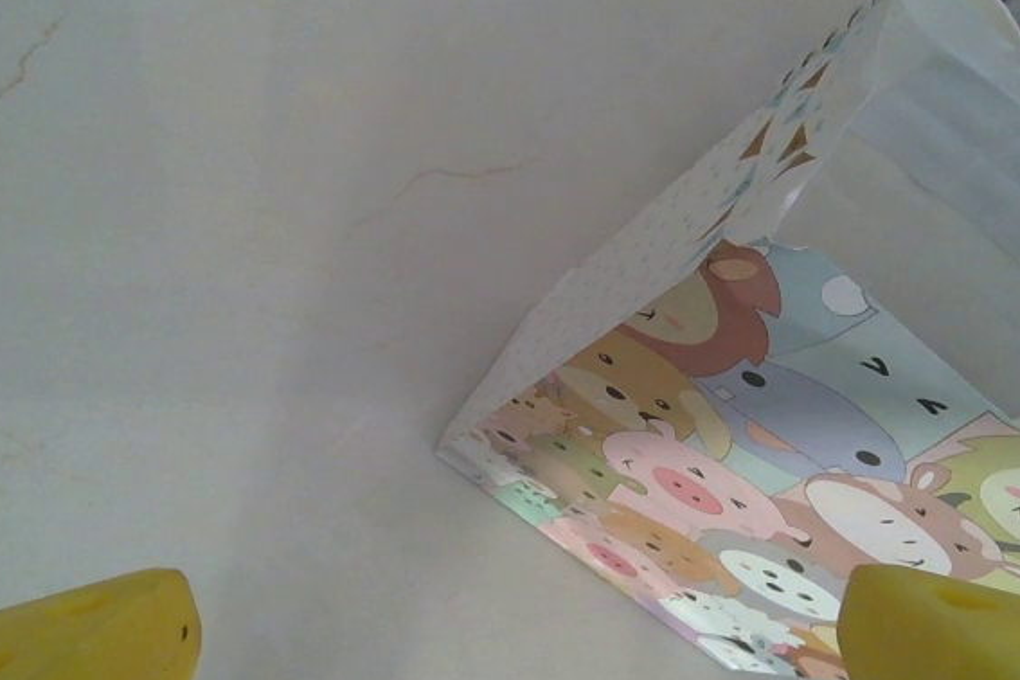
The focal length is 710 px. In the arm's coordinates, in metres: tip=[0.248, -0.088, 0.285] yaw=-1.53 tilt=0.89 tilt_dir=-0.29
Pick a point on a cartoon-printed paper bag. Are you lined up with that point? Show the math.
Cartoon-printed paper bag: pixel (727, 416)
Spot straight below the gripper: (307, 616)
Offset right in the image ≈ 0.086 m
Offset up in the image ≈ 0.049 m
Image right, in the arm's axes = (cos(yaw), sin(yaw)) = (cos(-1.53), sin(-1.53)) = (0.041, -0.999)
Image up, in the arm's axes = (-sin(yaw), cos(yaw)) = (0.999, 0.041)
Move = offset right × image right + offset up × image up = 0.086 × (0.041, -0.999) + 0.049 × (0.999, 0.041) = (0.052, -0.084) m
Target = tip + move = (0.248, -0.088) + (0.052, -0.084) = (0.300, -0.172) m
Length of the move = √(0.052² + (-0.084)²) = 0.099 m
Lined up (within 0.02 m)? 0.099 ≥ 0.02, so no
